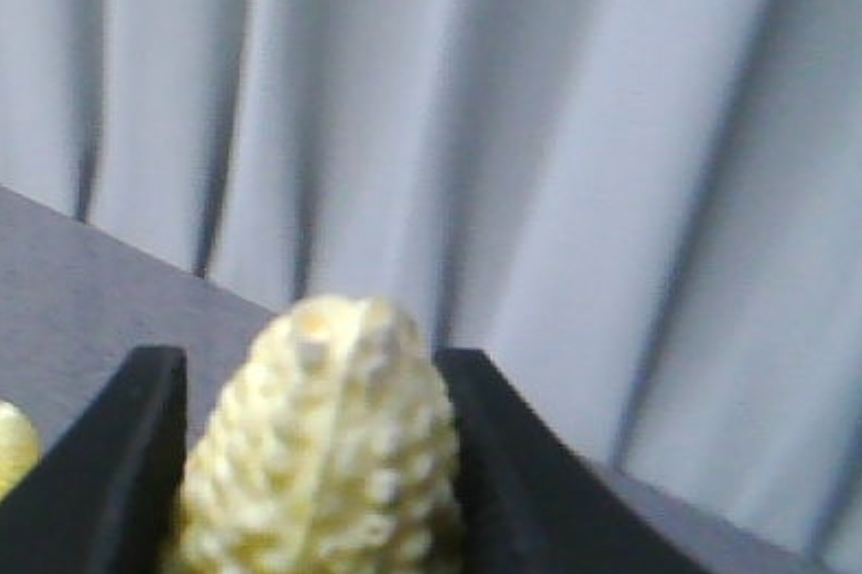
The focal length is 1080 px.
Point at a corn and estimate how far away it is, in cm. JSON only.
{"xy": [308, 564], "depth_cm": 7.9}
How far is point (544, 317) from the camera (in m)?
0.698
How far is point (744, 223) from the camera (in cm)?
61.5
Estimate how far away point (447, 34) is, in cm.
64.3
